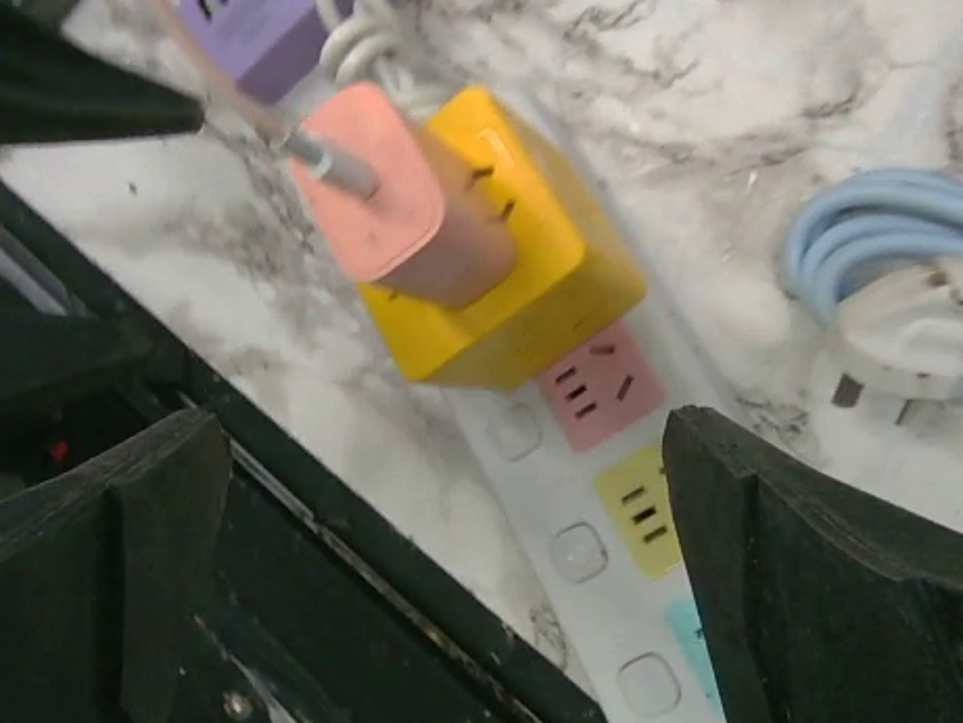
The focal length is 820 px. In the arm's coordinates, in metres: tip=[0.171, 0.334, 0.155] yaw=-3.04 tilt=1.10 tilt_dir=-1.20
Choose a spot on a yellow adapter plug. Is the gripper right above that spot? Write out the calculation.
Yellow adapter plug: at (577, 278)
Spot straight below the gripper: (632, 435)
Error right in the picture ≈ 0.004 m
Error up in the picture ≈ 0.038 m
Picture right, in the arm's axes = (cos(yaw), sin(yaw)) = (cos(-3.04), sin(-3.04)) = (-0.995, -0.101)
Picture up, in the arm's axes = (-sin(yaw), cos(yaw)) = (0.101, -0.995)
Move = error right * picture right + error up * picture up = 0.004 * (-0.995, -0.101) + 0.038 * (0.101, -0.995) = (0.000, -0.038) m
Goal = tip + move = (0.171, 0.334) + (0.000, -0.038) = (0.171, 0.296) m
Distance to move = sqrt(0.000^2 + (-0.038)^2) = 0.038 m
Lined up (within 0.02 m)? 0.038 >= 0.02, so no
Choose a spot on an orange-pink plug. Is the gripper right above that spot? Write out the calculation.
Orange-pink plug: at (427, 241)
Spot straight below the gripper: (632, 435)
Error right in the picture ≈ -0.009 m
Error up in the picture ≈ 0.038 m
Picture right, in the arm's axes = (cos(yaw), sin(yaw)) = (cos(-3.04), sin(-3.04)) = (-0.995, -0.101)
Picture up, in the arm's axes = (-sin(yaw), cos(yaw)) = (0.101, -0.995)
Move = error right * picture right + error up * picture up = -0.009 * (-0.995, -0.101) + 0.038 * (0.101, -0.995) = (0.013, -0.037) m
Goal = tip + move = (0.171, 0.334) + (0.013, -0.037) = (0.184, 0.297) m
Distance to move = sqrt(0.013^2 + (-0.037)^2) = 0.039 m
Lined up (within 0.02 m)? 0.039 >= 0.02, so no
